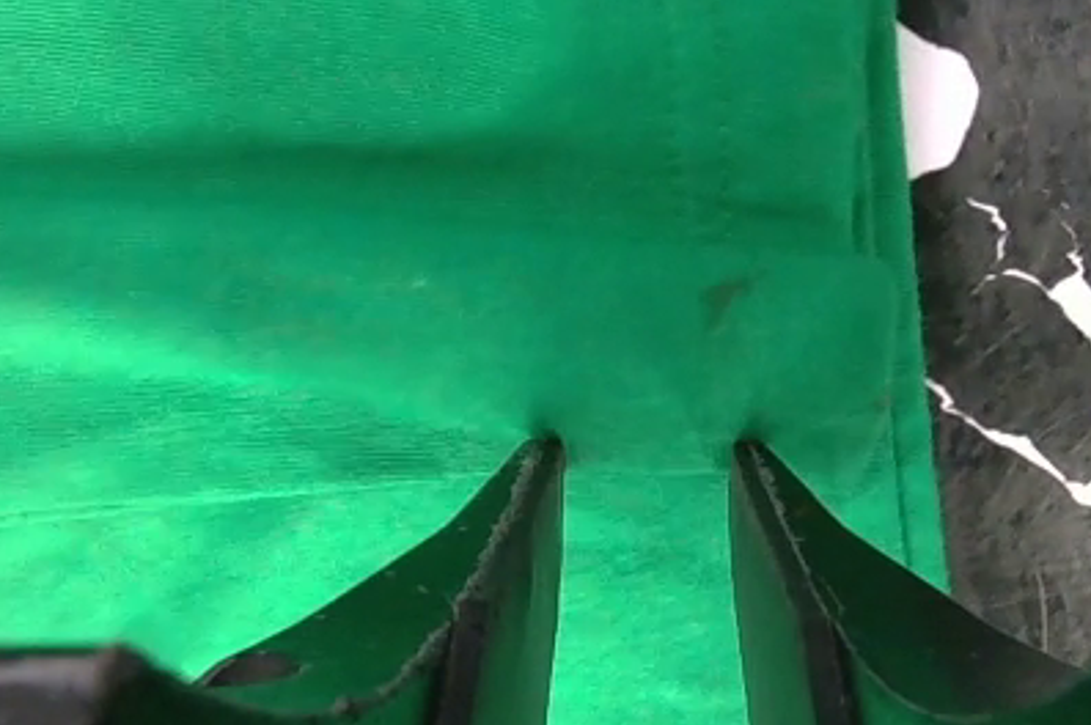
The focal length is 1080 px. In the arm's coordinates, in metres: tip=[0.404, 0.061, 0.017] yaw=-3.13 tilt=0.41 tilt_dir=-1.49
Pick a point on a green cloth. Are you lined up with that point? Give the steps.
Green cloth: at (322, 83)
Spot straight below the gripper: (642, 458)
Offset right in the picture ≈ -0.038 m
Offset up in the picture ≈ 0.052 m
Picture right, in the arm's axes = (cos(yaw), sin(yaw)) = (cos(-3.13), sin(-3.13)) = (-1.000, -0.012)
Picture up, in the arm's axes = (-sin(yaw), cos(yaw)) = (0.012, -1.000)
Move = offset right × picture right + offset up × picture up = -0.038 × (-1.000, -0.012) + 0.052 × (0.012, -1.000) = (0.039, -0.052) m
Target = tip + move = (0.404, 0.061) + (0.039, -0.052) = (0.443, 0.009) m
Distance to move = √(0.039² + (-0.052)²) = 0.065 m
Lined up (within 0.02 m)? 0.065 ≥ 0.02, so no
